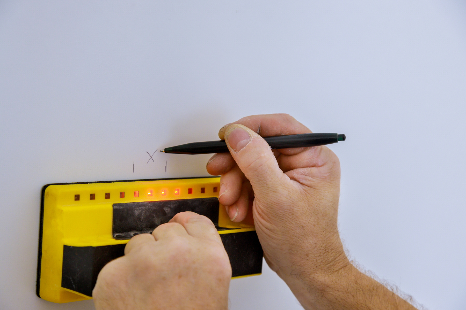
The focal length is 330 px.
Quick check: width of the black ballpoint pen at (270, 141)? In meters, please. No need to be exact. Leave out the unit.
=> 0.01
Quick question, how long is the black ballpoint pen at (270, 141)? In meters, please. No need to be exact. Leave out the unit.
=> 0.15
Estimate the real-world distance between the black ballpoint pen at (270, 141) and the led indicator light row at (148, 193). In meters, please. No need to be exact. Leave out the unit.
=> 0.11
